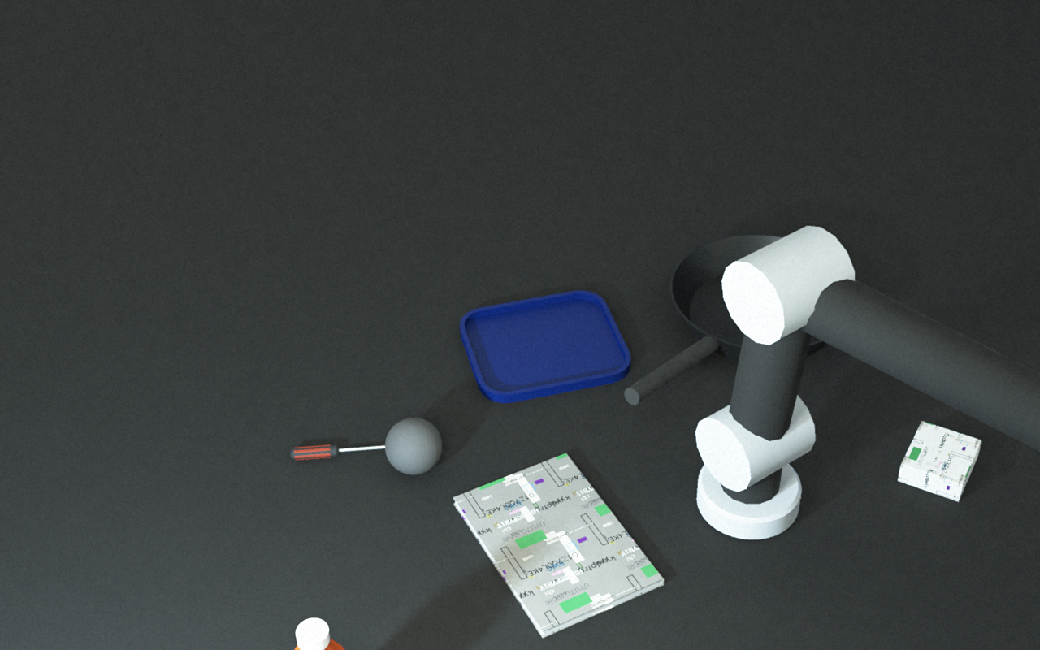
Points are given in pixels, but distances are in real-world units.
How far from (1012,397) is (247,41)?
61.03 inches

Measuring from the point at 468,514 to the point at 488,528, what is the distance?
31mm

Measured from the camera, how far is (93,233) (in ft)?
6.89

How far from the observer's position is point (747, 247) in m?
1.99

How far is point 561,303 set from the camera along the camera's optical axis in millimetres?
1953

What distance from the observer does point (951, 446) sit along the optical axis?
1.70 meters

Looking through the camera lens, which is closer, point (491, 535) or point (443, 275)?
point (491, 535)

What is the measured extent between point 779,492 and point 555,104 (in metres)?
0.91

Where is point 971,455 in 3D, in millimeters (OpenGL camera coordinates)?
(519, -150, -1690)

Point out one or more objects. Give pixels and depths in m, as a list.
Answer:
- screwdriver (323, 451): 1.739 m
- ball (413, 446): 1.680 m

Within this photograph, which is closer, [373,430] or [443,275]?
[373,430]

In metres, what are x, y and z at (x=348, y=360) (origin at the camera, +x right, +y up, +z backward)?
(-0.220, -0.045, -1.880)

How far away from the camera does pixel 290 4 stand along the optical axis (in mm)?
2607

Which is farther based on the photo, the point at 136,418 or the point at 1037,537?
the point at 136,418

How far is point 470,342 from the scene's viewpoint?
189.7cm

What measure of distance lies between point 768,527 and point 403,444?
42.1cm

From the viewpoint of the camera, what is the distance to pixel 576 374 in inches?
72.71

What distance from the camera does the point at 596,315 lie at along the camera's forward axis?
193.3cm
